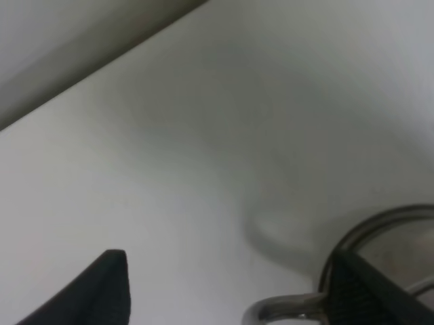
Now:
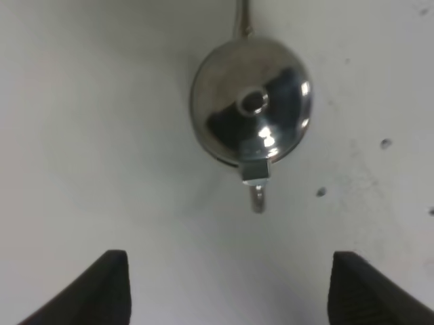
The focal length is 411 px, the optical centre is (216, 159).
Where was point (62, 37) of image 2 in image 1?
[128, 181]
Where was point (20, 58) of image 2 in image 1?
[67, 209]
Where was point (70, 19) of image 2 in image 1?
[140, 155]
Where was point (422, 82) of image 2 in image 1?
out of view
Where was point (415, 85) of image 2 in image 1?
out of view
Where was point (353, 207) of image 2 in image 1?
out of view
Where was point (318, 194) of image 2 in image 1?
out of view
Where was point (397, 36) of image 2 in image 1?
out of view
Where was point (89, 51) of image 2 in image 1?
[166, 205]
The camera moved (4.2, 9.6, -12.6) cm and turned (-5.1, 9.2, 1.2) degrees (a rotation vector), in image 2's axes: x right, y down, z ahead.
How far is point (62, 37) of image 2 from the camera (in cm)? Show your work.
In image 1: (128, 181)
Lens distortion: small
Corrected for the turn = (128, 181) rotated by (5.1, -9.2, -1.2) degrees = (56, 147)
Shift in y = 147 - 37 = 110 px
Pixels from centre = 147 - 159 = -12 px
Depth = (focal length * move down - pixels from centre * move ahead) / shift = (411 * 9.6 - (-12) * (-12.6)) / 110 = (3945.6 - 151.2) / 110 = 3794.4 / 110 = 34.5 cm
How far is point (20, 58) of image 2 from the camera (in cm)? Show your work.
In image 1: (67, 209)
Lens distortion: small
Corrected for the turn = (67, 209) rotated by (5.1, -9.2, -1.2) degrees = (-11, 179)
Shift in y = 179 - 58 = 121 px
Pixels from centre = 179 - 159 = 20 px
Depth = (focal length * move down - pixels from centre * move ahead) / shift = (411 * 9.6 - 20 * (-12.6)) / 121 = (3945.6 - (-252)) / 121 = 4197.6 / 121 = 34.7 cm
